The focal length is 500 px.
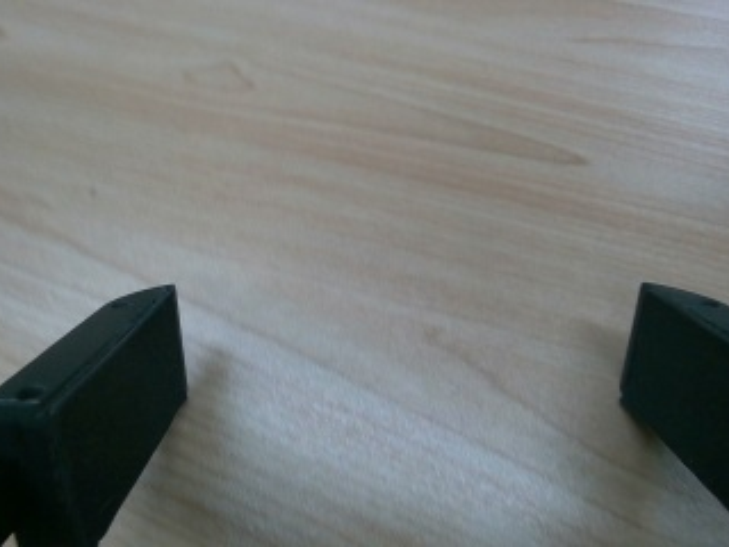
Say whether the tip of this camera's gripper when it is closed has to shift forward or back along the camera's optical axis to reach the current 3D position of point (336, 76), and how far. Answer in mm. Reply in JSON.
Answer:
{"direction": "forward", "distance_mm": 30}

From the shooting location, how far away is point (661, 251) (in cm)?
11.4

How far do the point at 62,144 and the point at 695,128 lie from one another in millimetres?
170

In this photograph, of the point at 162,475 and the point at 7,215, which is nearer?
the point at 162,475

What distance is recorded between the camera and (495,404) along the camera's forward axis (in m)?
0.098

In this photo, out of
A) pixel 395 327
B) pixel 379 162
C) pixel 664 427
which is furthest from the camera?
pixel 379 162

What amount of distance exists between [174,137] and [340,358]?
0.252 feet

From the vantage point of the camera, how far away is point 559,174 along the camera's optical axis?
12.5 centimetres

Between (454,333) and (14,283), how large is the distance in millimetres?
99

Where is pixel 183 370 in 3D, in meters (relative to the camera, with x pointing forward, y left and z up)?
(0.099, 0.037, -0.020)

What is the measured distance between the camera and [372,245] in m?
0.116

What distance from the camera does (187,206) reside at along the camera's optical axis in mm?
121

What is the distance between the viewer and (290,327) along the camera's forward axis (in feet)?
0.348

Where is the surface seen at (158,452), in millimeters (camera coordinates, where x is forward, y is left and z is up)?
(94, 40, -34)

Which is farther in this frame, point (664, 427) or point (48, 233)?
point (48, 233)

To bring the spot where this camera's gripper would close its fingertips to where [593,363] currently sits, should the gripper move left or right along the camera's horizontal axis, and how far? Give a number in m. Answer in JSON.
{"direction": "right", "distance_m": 0.039}

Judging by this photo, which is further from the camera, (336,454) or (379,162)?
(379,162)

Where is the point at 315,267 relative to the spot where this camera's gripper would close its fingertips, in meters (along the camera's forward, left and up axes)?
(0.000, 0.019, 0.010)

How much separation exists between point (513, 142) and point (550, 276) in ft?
0.131

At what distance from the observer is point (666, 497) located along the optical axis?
90mm

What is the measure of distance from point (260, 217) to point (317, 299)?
2.6 cm

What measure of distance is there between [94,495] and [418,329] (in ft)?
0.213

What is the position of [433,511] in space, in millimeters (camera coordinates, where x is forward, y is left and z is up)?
(89, -13, -43)

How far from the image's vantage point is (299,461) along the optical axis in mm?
93

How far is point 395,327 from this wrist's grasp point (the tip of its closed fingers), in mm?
7

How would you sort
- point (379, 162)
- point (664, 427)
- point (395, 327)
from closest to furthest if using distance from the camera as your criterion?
point (664, 427)
point (395, 327)
point (379, 162)

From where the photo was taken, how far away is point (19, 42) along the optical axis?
0.151 m
